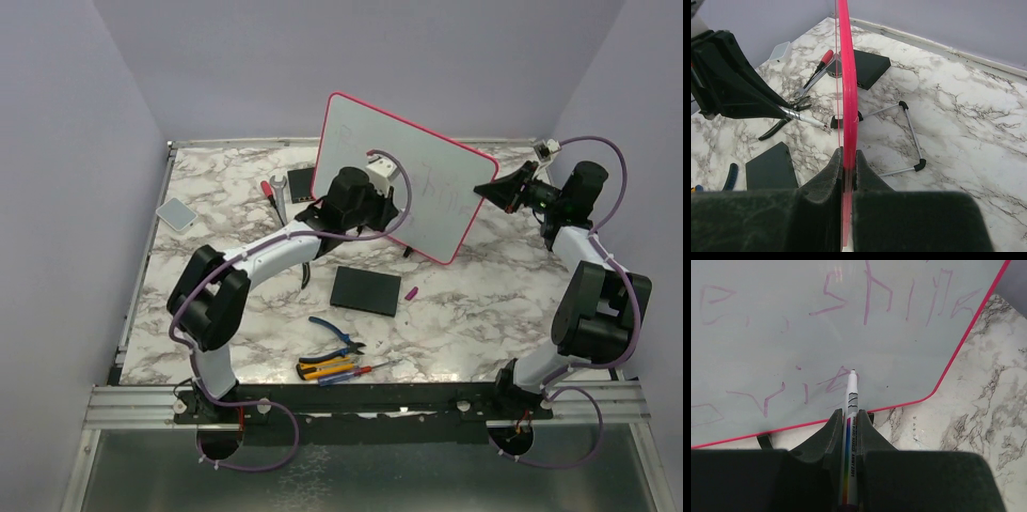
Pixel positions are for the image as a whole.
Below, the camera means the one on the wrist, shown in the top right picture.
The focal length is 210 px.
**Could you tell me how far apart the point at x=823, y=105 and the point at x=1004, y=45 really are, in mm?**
Just about 424 mm.

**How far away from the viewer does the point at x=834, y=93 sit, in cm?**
About 55.4 cm.

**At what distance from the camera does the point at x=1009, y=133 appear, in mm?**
That's 338 mm.

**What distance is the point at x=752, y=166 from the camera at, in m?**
Approximately 0.460 m.

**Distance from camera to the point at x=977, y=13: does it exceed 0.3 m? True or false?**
True.

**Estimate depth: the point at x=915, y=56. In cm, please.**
Close to 53.0 cm.

